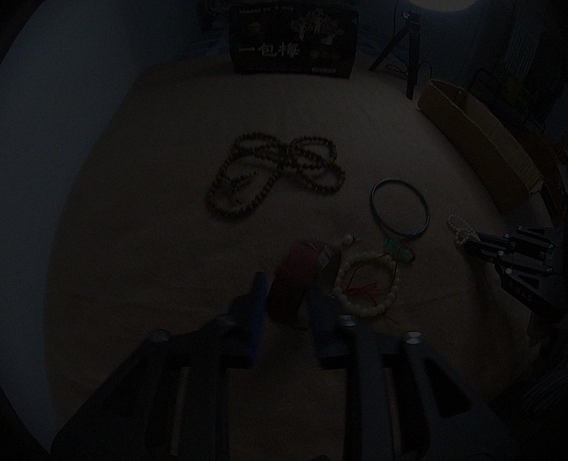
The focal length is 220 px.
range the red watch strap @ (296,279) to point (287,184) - 12.6 cm.
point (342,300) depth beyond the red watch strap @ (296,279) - 5.5 cm.
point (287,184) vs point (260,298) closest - Point (260,298).
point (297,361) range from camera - 13.8 cm.
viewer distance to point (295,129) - 25.1 cm.
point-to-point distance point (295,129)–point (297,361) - 24.5 cm.
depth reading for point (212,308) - 15.4 cm.
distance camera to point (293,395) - 12.4 cm.
